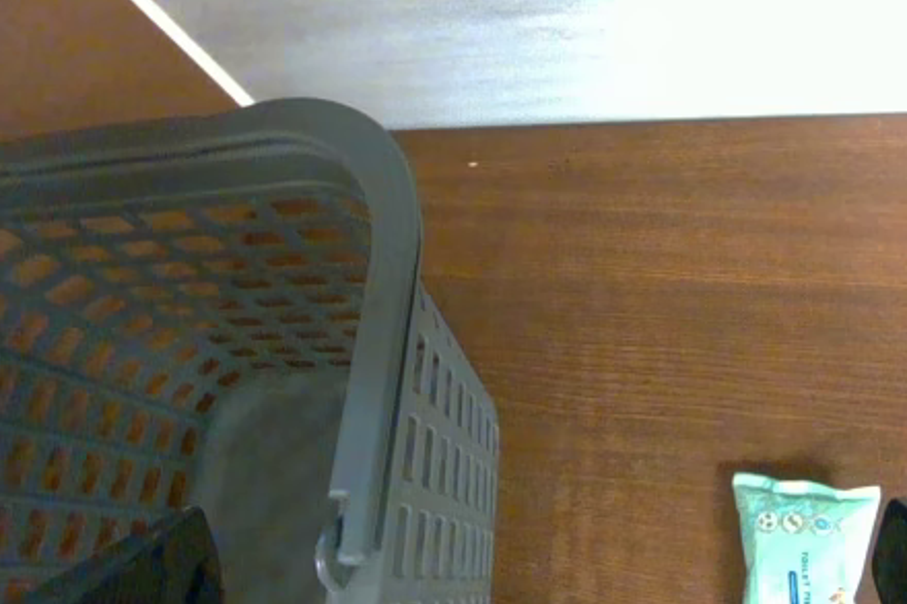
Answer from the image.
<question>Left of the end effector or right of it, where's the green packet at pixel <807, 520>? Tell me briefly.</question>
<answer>Horizontally, the green packet at pixel <807, 520> is offset from the gripper to the right.</answer>
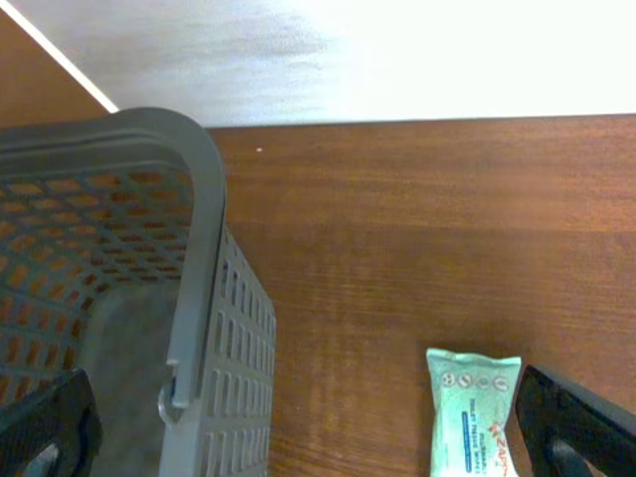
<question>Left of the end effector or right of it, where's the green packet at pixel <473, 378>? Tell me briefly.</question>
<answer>Horizontally, the green packet at pixel <473, 378> is offset from the gripper to the right.</answer>
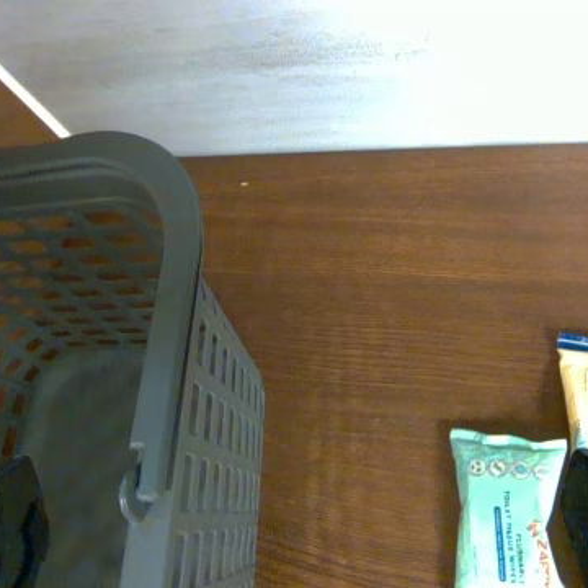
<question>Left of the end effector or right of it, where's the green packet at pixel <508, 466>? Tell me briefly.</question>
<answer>Horizontally, the green packet at pixel <508, 466> is offset from the gripper to the right.</answer>
